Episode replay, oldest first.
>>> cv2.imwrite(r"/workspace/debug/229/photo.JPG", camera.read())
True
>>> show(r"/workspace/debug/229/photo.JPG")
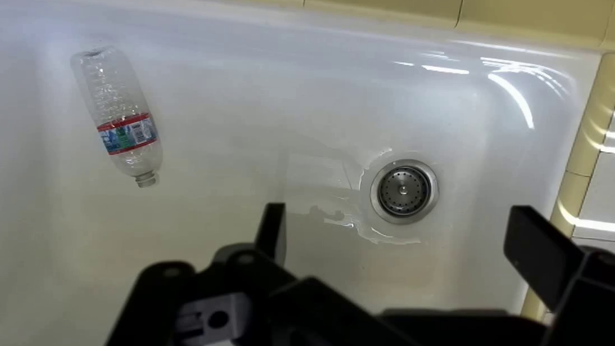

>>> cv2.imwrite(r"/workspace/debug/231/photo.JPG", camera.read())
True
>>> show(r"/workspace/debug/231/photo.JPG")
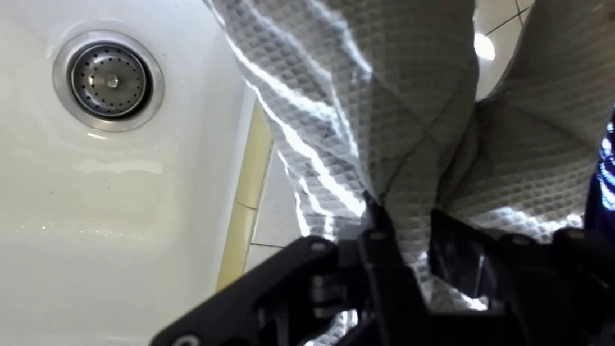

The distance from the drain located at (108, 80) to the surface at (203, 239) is 8 inches.
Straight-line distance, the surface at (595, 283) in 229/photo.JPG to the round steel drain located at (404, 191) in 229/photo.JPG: 23 inches.
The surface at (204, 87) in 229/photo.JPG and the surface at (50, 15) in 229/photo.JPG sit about 9 inches from each other.
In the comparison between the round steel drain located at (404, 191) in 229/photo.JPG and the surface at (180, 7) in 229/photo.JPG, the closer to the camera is the surface at (180, 7) in 229/photo.JPG.
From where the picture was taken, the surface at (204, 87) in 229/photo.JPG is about 24 inches away.
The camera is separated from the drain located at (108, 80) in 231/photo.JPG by 19 inches.
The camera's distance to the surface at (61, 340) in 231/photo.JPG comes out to 16 inches.
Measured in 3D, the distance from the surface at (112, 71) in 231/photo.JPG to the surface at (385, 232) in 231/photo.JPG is 17 inches.
